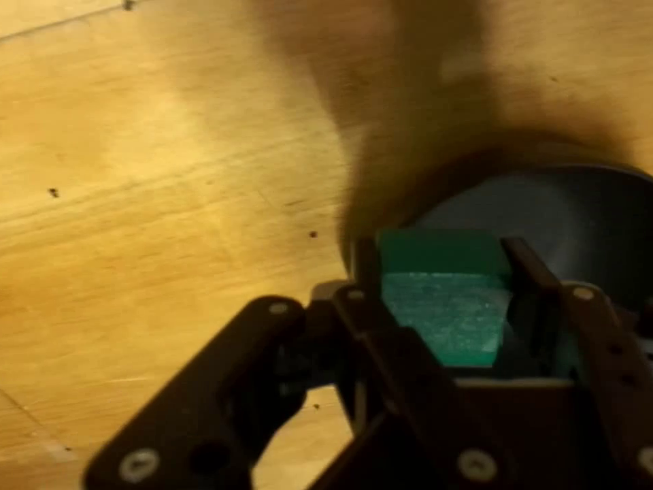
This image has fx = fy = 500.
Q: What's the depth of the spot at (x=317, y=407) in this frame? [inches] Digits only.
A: 15.0
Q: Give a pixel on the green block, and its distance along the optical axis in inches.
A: (x=445, y=307), 5.7 inches
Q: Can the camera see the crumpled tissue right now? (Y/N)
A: N.
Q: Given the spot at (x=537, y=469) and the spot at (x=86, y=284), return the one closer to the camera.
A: spot at (x=537, y=469)
